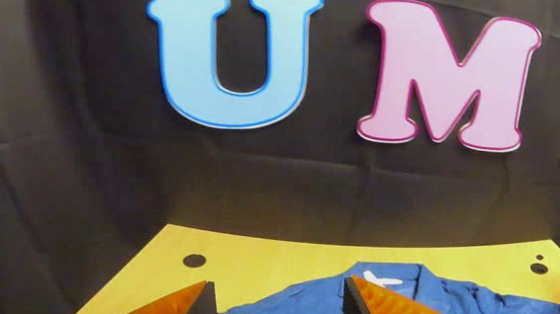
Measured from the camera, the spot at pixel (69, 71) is 59.7 centimetres away.
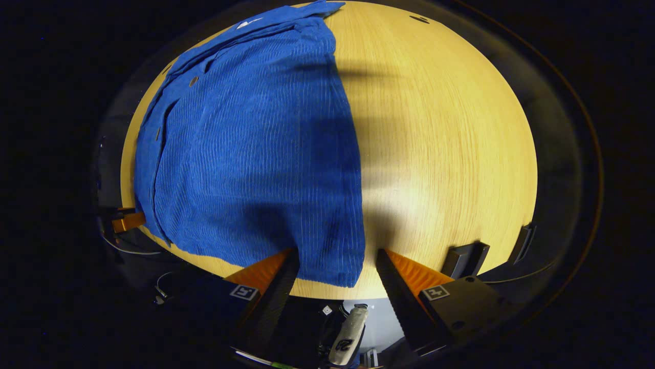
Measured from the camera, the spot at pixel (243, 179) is 13.0 centimetres away.
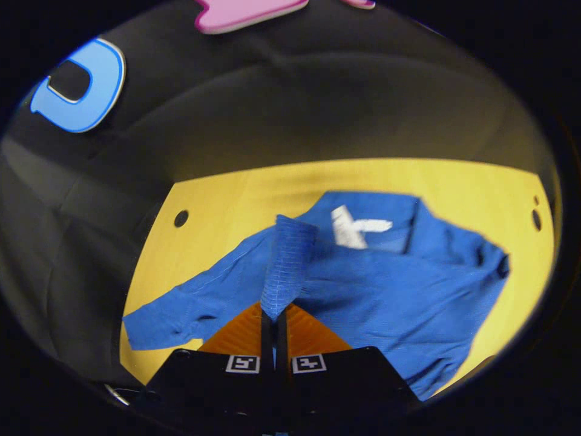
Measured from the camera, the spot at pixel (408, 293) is 20.0 centimetres away.
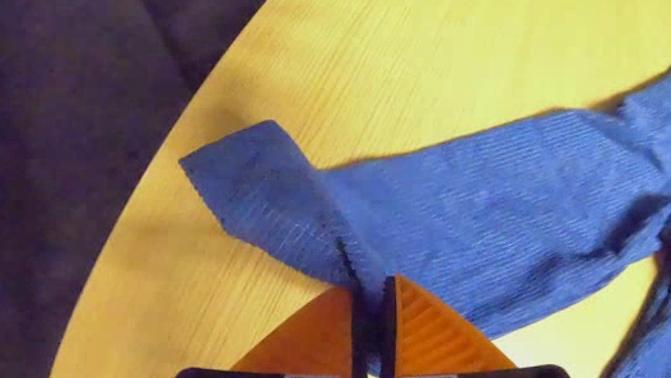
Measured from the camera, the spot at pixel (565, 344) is 22.9 centimetres away.
